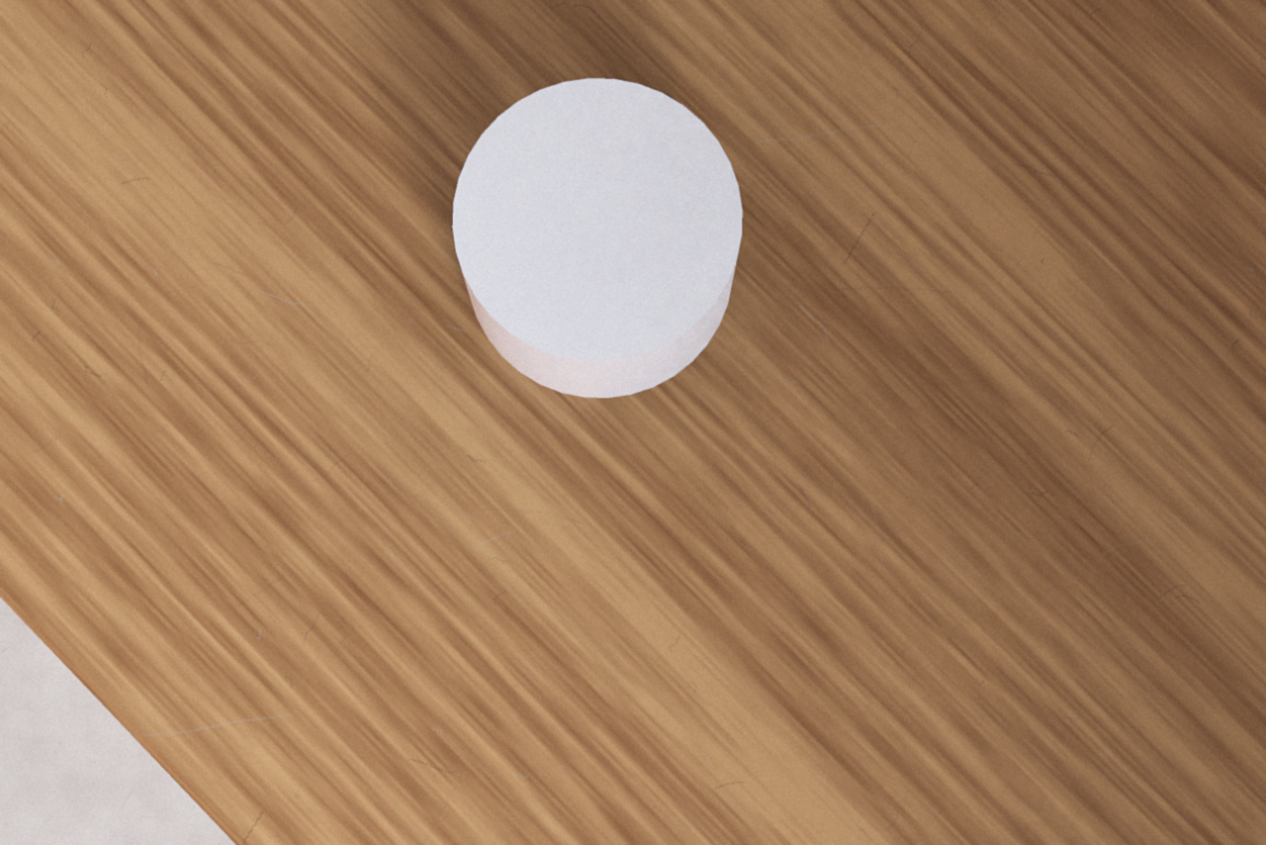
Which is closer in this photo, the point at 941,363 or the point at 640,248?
the point at 640,248

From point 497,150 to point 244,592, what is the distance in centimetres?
10.4

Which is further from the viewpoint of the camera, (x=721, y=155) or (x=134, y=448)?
(x=134, y=448)

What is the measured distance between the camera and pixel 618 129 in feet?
1.56

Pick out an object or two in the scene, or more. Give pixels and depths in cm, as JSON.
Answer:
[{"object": "cylinder", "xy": [597, 235], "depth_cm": 47.3}]

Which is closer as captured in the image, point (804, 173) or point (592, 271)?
point (592, 271)

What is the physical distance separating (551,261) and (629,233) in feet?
0.05

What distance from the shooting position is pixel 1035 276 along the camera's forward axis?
51.5 cm

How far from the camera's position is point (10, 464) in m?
0.51

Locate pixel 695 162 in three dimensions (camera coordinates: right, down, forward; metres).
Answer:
(0.012, -0.049, 0.475)

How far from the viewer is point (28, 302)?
0.51m

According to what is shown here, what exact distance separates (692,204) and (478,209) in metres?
0.04

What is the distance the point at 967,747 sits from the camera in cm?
50.1

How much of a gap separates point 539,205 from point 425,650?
0.09m

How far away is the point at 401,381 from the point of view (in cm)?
51.2

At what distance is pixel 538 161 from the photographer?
18.72 inches

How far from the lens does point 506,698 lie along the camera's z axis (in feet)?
1.65

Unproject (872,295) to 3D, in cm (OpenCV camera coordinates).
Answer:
(4.9, -2.6, 51.5)
